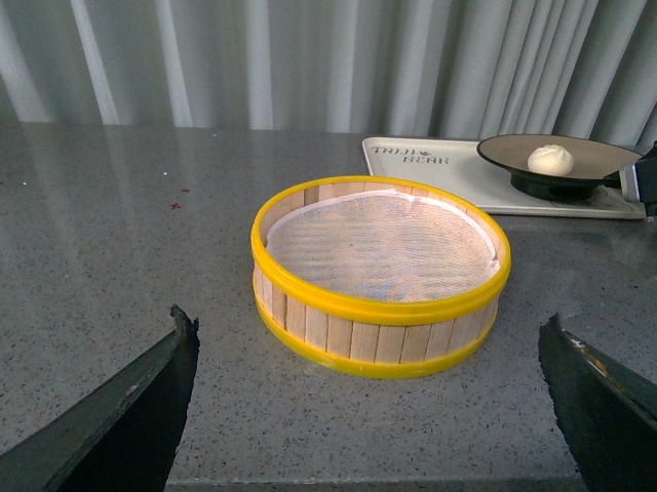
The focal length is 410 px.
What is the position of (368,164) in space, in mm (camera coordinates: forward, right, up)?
(648, 63, 139)

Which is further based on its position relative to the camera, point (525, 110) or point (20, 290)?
point (525, 110)

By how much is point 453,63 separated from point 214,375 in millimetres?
695

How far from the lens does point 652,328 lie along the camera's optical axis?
0.356 meters

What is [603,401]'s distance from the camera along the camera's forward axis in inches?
3.10

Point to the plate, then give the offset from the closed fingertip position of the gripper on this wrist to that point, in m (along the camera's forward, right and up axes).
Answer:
(503,154), offset (0.513, 0.255, 0.170)

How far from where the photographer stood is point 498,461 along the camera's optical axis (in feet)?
0.796

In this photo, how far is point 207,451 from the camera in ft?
0.785

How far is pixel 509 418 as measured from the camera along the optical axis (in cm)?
26.8

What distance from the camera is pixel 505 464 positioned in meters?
0.241

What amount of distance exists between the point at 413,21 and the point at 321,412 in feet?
2.176

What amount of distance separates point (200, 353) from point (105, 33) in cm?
65.4

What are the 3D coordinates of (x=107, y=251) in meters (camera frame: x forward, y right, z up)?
(0.415, -0.225, 0.001)

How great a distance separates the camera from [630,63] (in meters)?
0.749

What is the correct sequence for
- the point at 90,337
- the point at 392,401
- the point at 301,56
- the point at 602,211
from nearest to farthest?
1. the point at 392,401
2. the point at 90,337
3. the point at 602,211
4. the point at 301,56

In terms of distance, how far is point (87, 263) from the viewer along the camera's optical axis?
0.396 m

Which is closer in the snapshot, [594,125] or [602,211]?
[602,211]

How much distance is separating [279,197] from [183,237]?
0.420 feet
